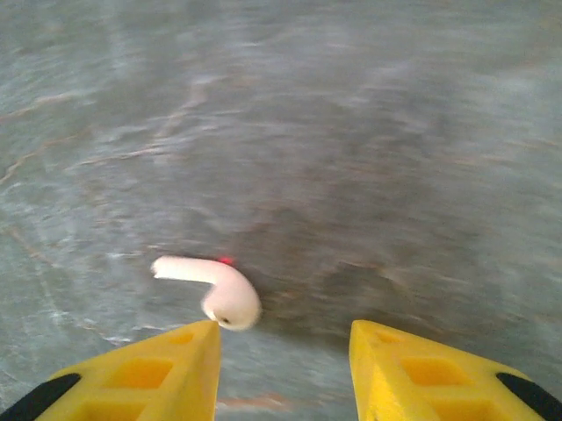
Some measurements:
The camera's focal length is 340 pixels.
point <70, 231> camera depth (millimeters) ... 114
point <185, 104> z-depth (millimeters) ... 94
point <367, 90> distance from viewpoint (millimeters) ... 80
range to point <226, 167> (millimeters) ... 94
